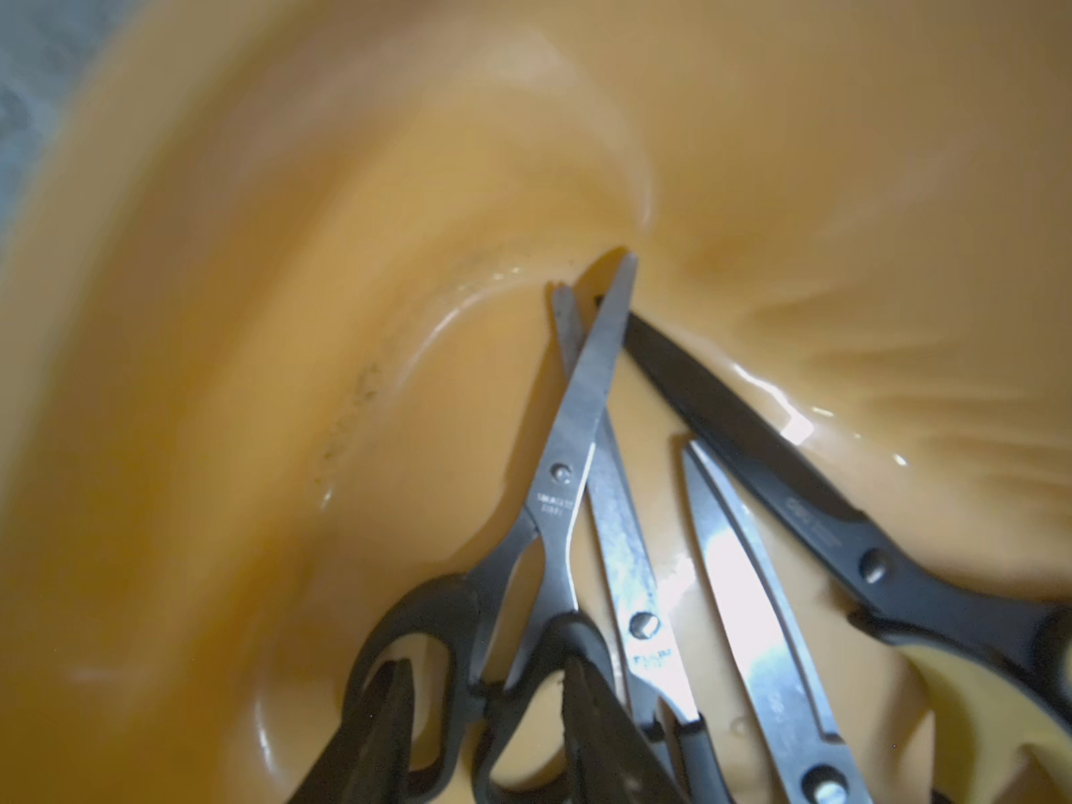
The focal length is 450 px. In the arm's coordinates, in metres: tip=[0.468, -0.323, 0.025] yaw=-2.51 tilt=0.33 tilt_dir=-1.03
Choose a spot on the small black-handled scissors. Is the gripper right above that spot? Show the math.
Small black-handled scissors: pixel (448, 610)
Where the gripper would land: (497, 652)
Offset right in the image ≈ -0.011 m
Offset up in the image ≈ 0.009 m
Image right, in the arm's axes = (cos(yaw), sin(yaw)) = (cos(-2.51), sin(-2.51)) = (-0.807, -0.590)
Image up, in the arm's axes = (-sin(yaw), cos(yaw)) = (0.590, -0.807)
Move = offset right × image right + offset up × image up = -0.011 × (-0.807, -0.590) + 0.009 × (0.590, -0.807) = (0.014, -0.001) m
Goal = tip + move = (0.468, -0.323) + (0.014, -0.001) = (0.482, -0.324) m
Distance to move = √(0.014² + (-0.001)²) = 0.014 m
Lined up (within 0.02 m)? 0.014 < 0.02, so yes
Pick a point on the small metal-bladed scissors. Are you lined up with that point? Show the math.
Small metal-bladed scissors: pixel (649, 646)
Where the gripper would land: (497, 652)
Offset right in the image ≈ 0.034 m
Offset up in the image ≈ 0.000 m
Image right, in the arm's axes = (cos(yaw), sin(yaw)) = (cos(-2.51), sin(-2.51)) = (-0.807, -0.590)
Image up, in the arm's axes = (-sin(yaw), cos(yaw)) = (0.590, -0.807)
Move = offset right × image right + offset up × image up = 0.034 × (-0.807, -0.590) + 0.000 × (0.590, -0.807) = (-0.027, -0.020) m
Goal = tip + move = (0.468, -0.323) + (-0.027, -0.020) = (0.441, -0.343) m
Distance to move = √((-0.027)² + (-0.020)²) = 0.034 m
Lined up (within 0.02 m)? 0.034 ≥ 0.02, so no
